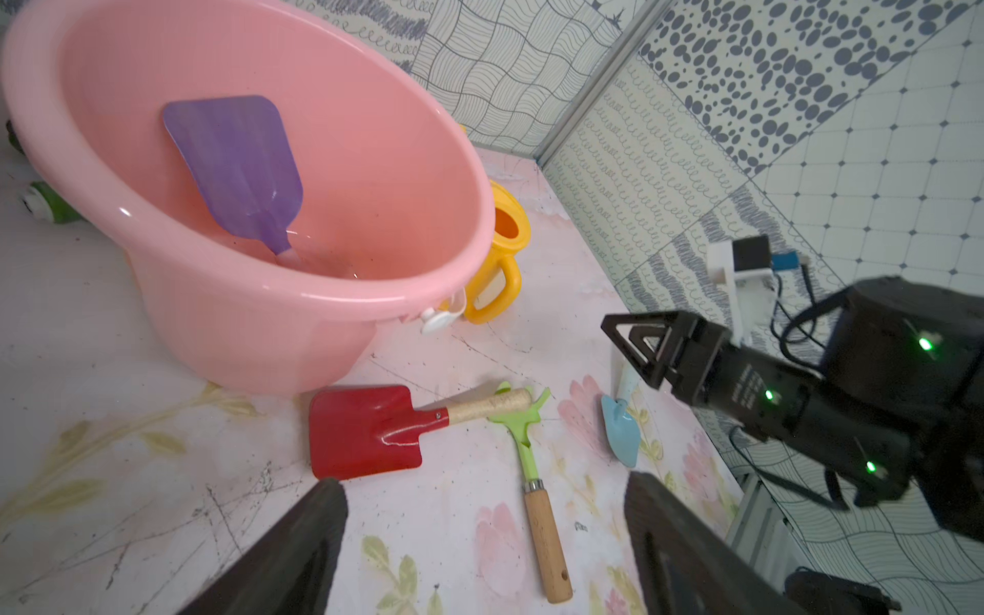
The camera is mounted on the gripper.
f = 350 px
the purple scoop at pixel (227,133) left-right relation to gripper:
left
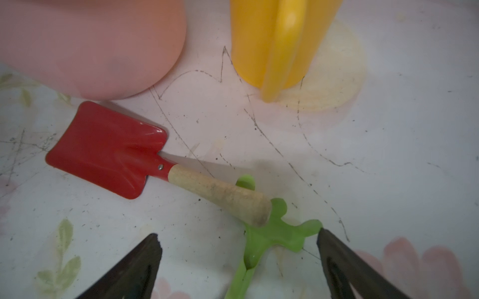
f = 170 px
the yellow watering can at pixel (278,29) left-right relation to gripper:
right
